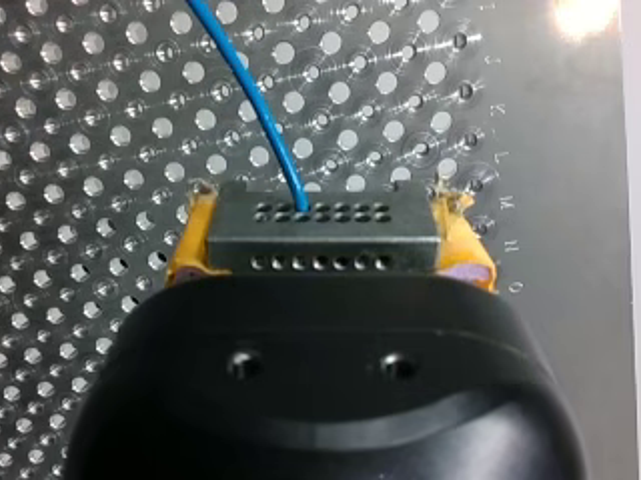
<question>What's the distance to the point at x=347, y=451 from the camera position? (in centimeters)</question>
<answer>about 6.6 cm</answer>
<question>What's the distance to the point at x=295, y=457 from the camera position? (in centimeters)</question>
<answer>about 6.6 cm</answer>
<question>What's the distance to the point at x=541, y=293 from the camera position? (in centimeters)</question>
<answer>about 27.8 cm</answer>
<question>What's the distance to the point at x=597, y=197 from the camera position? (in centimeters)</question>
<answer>about 26.3 cm</answer>
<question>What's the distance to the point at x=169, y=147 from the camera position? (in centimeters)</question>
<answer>about 27.1 cm</answer>
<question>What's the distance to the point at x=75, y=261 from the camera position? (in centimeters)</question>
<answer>about 29.1 cm</answer>
